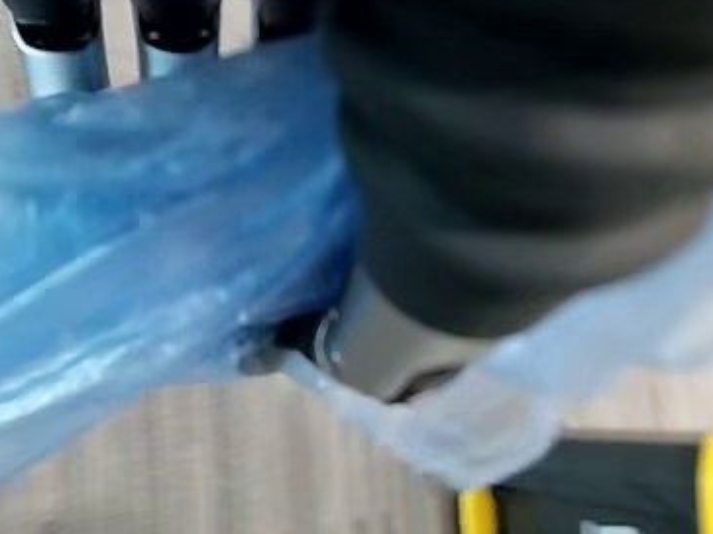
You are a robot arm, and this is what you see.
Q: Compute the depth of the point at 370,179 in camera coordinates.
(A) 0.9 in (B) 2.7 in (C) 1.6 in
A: B
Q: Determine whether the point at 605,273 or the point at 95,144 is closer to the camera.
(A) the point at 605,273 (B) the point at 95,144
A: A
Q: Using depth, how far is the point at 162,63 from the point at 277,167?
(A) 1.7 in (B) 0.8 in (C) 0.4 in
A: A
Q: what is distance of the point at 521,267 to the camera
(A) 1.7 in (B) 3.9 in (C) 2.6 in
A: C
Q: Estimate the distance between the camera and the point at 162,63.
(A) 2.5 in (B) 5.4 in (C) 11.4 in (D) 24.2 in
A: B
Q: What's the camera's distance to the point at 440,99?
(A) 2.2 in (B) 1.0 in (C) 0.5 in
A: A
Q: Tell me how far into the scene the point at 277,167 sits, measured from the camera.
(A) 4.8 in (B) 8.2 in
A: A
